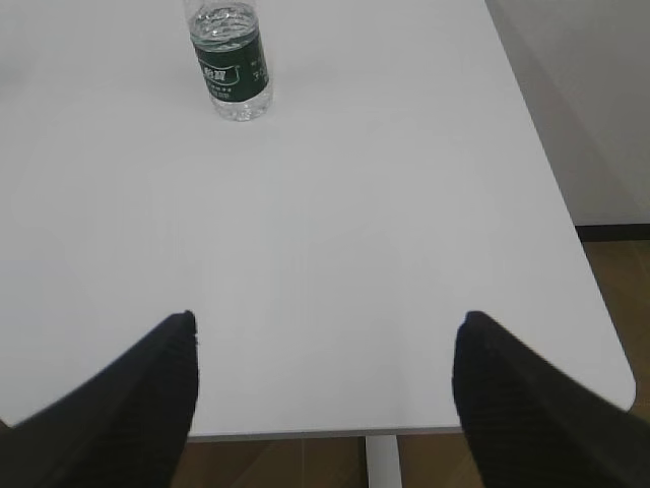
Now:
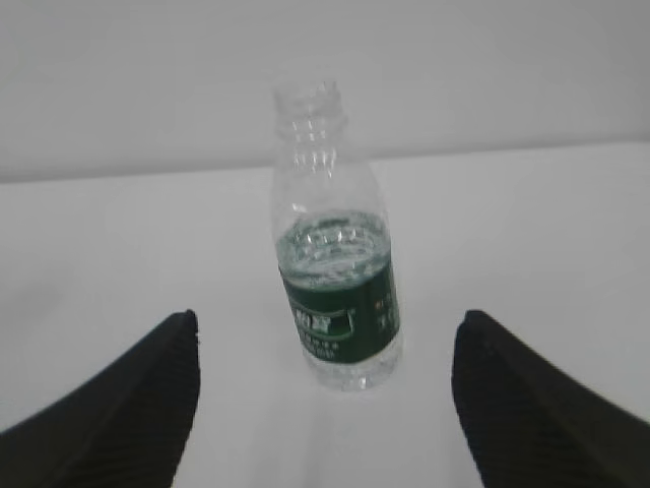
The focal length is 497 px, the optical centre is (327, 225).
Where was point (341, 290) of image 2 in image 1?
[230, 52]
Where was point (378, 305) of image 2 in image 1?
[253, 64]
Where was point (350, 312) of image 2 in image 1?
[237, 67]
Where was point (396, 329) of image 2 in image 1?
[266, 82]
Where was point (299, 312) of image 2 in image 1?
[205, 67]
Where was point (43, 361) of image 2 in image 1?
[27, 110]
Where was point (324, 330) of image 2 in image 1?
[222, 80]
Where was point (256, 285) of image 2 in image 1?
[172, 61]
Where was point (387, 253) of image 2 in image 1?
[256, 29]
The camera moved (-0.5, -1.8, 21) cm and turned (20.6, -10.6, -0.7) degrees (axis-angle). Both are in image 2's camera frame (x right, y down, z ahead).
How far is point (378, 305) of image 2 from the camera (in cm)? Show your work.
In image 1: (253, 64)
Lens distortion: small
Corrected for the turn = (253, 64) rotated by (-20.6, 10.6, 0.7) degrees = (349, 249)
Disparity in y = 249 - 305 = -56 px
Pixels from centre = 249 - 225 = 24 px
Depth = (focal length * move down - pixels from centre * move ahead) / disparity = (497 * (-1.8) - 24 * 21) / (-56) = (-894.6 - 504) / (-56) = -1398.6 / (-56) = 25.0 cm
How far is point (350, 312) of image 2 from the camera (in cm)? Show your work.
In image 1: (237, 67)
Lens distortion: small
Corrected for the turn = (237, 67) rotated by (-20.6, 10.6, 0.7) degrees = (334, 252)
Disparity in y = 252 - 312 = -60 px
Pixels from centre = 252 - 225 = 27 px
Depth = (focal length * move down - pixels from centre * move ahead) / disparity = (497 * (-1.8) - 27 * 21) / (-60) = (-894.6 - 567) / (-60) = -1461.6 / (-60) = 24.4 cm
